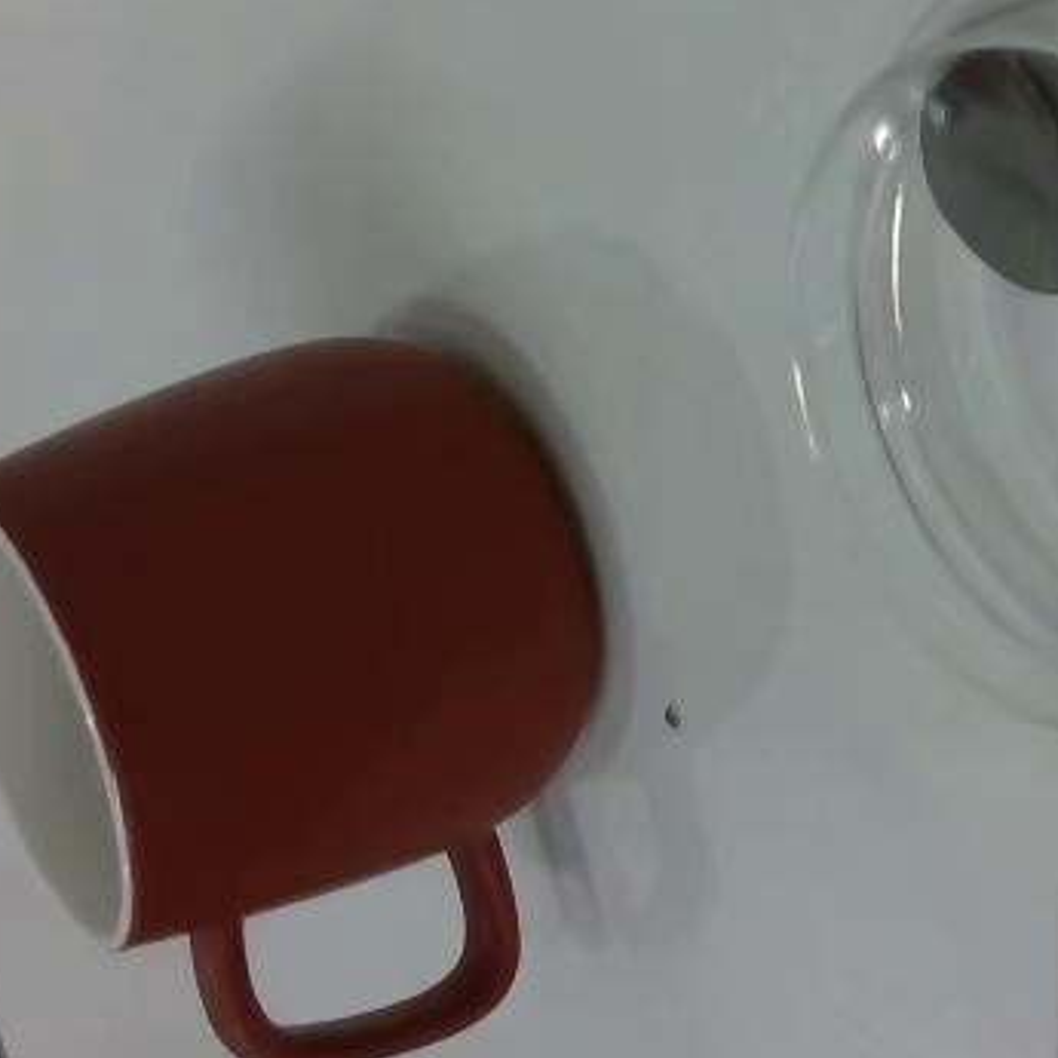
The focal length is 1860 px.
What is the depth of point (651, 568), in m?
0.297
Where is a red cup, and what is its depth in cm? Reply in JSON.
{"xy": [335, 510], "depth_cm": 28.4}
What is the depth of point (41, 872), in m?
0.316
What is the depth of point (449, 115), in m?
0.306
